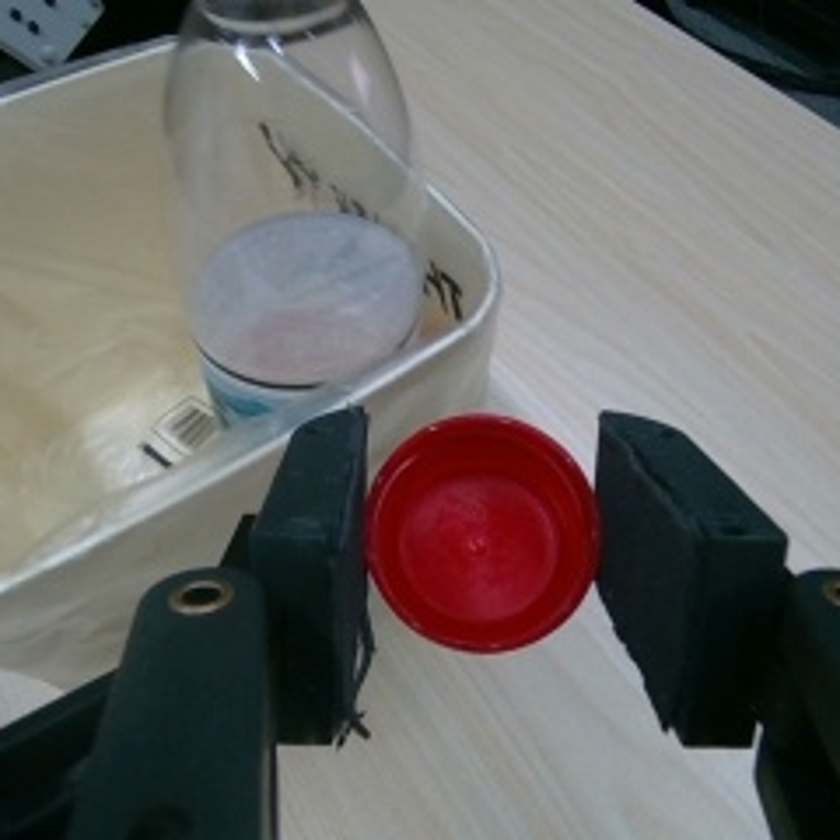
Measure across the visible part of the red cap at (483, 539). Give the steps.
True span ≈ 2.8 cm
Edge pixels: (483, 414), (483, 652)
Apparent span = 652 − 414 = 238 px
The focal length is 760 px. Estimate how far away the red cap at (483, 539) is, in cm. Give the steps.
Distance = focal length × true span ÷ apparent span = 760 × 2.8 ÷ 238 = 8.9 cm
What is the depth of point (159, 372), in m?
0.332
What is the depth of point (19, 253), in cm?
25.9
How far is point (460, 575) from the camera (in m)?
0.093
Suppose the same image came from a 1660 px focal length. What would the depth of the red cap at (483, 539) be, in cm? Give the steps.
Distance = focal length × true span ÷ apparent span = 1660 × 2.8 ÷ 238 = 19.5 cm
